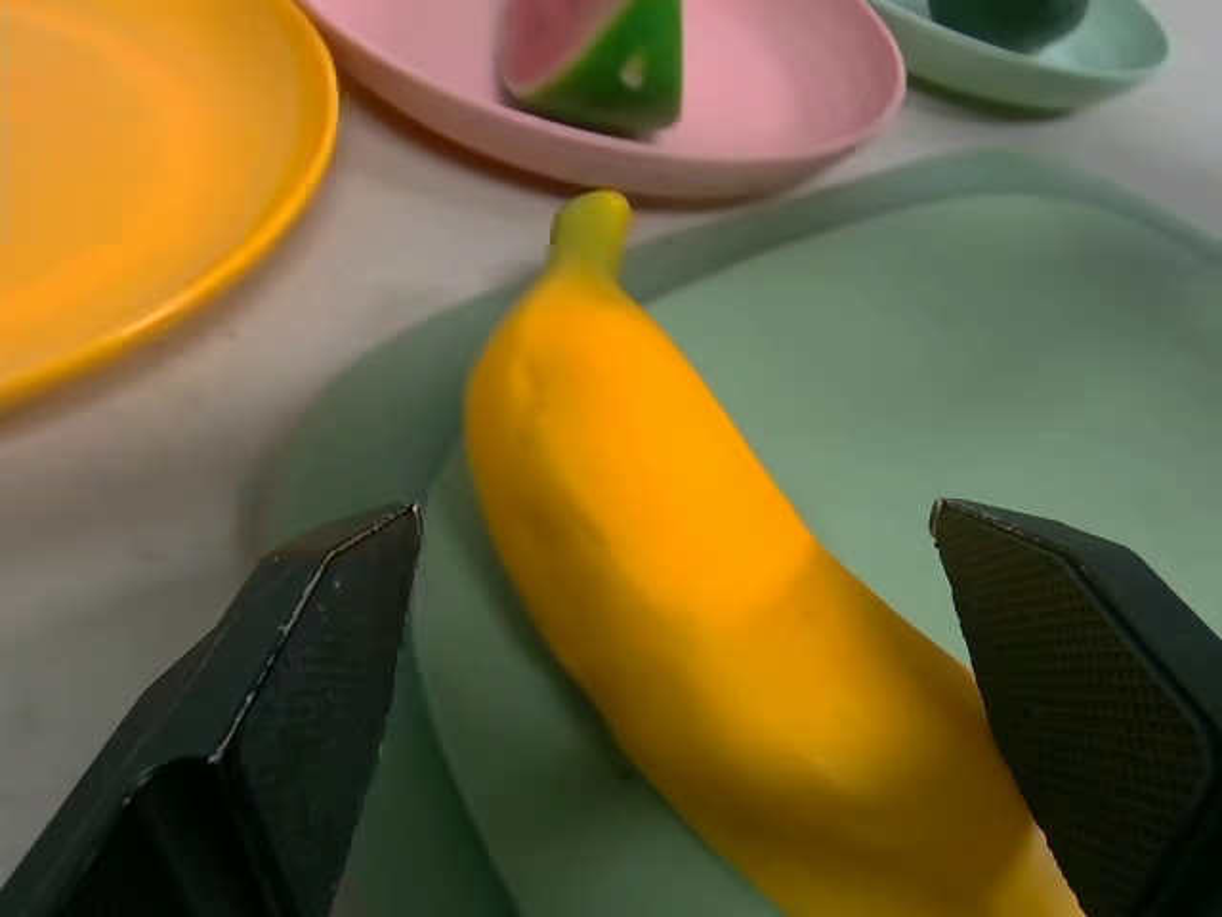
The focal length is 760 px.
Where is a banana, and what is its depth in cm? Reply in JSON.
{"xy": [791, 715], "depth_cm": 8.9}
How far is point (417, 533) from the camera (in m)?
0.099
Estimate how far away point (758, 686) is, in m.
0.092
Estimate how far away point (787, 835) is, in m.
0.089
